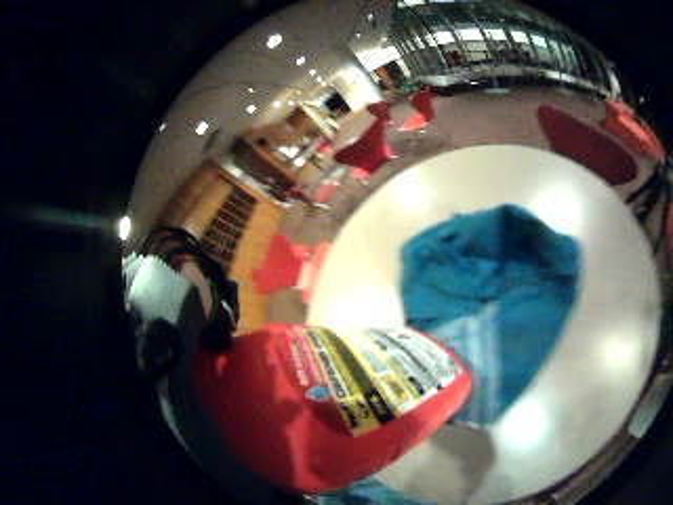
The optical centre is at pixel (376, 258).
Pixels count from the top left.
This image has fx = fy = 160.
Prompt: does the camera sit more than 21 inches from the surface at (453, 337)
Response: No

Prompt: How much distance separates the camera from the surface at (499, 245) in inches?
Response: 8.2 inches

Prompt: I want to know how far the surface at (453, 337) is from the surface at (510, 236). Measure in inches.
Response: 7.1 inches

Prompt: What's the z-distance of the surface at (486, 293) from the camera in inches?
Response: 8.5 inches

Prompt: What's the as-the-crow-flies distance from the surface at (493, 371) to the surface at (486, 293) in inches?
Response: 4.9 inches

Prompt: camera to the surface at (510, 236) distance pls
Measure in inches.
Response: 7.6 inches

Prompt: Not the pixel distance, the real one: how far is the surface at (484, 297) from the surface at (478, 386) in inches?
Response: 5.6 inches

